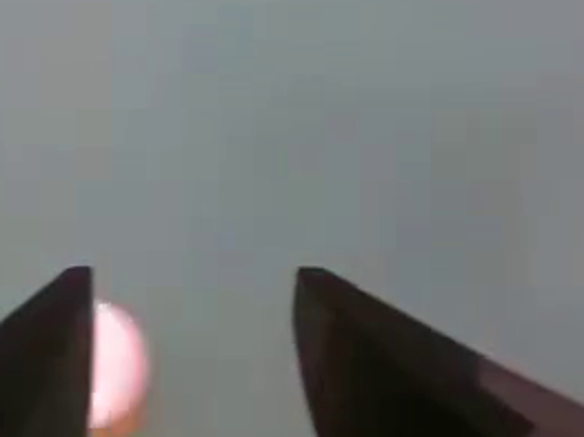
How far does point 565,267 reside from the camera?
0.231m

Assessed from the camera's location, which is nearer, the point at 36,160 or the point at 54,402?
the point at 54,402

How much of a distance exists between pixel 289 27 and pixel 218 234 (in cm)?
8.2

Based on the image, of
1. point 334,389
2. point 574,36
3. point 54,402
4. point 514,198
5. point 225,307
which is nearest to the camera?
point 54,402

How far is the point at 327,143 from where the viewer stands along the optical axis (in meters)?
0.239

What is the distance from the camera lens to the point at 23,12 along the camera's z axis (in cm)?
24.5

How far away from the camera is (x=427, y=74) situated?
0.836 feet

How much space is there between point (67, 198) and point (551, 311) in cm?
14.5

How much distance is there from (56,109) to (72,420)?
0.554 feet

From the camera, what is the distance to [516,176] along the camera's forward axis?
242 mm

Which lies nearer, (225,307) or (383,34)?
(225,307)

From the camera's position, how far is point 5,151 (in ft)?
0.728

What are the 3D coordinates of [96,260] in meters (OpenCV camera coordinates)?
(-0.059, 0.013, 0.212)

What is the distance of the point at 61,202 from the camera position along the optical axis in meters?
0.218

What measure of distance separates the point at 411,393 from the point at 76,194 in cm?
16.5

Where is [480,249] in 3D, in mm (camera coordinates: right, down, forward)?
(54, 9, 230)

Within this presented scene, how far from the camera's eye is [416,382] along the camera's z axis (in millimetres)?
76

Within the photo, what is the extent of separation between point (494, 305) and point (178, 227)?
3.66 inches

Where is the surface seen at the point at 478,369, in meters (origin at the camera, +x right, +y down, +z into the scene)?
(0.018, 0.015, 0.081)

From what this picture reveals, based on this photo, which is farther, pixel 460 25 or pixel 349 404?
pixel 460 25

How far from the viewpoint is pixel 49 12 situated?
24.6 centimetres

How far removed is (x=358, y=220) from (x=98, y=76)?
9.8cm

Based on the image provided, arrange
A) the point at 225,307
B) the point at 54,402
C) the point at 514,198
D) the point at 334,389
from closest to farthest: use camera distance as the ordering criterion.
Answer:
the point at 54,402, the point at 334,389, the point at 225,307, the point at 514,198
